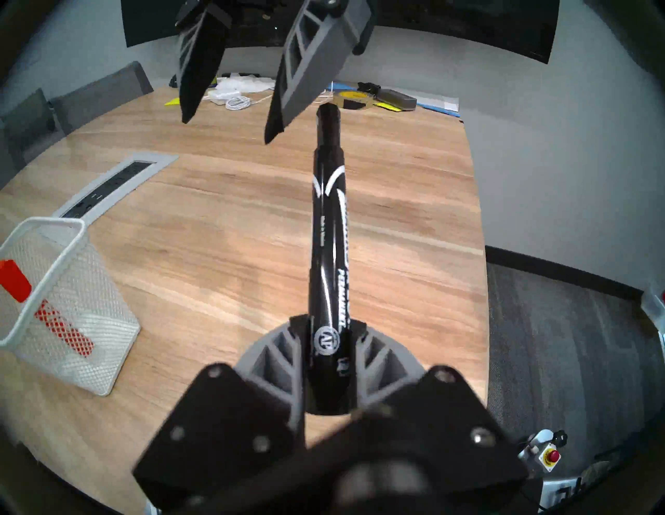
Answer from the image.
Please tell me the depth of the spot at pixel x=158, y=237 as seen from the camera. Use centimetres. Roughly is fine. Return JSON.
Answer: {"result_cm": 28}
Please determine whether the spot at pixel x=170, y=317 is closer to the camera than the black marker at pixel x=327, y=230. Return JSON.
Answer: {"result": false}
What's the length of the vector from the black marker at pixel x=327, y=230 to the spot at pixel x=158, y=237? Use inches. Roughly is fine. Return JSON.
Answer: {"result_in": 10}
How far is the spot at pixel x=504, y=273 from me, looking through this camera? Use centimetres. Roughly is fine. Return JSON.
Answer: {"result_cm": 128}
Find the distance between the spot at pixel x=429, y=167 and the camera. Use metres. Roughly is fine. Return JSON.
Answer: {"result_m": 0.43}
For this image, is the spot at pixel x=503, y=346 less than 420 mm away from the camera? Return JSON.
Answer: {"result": false}
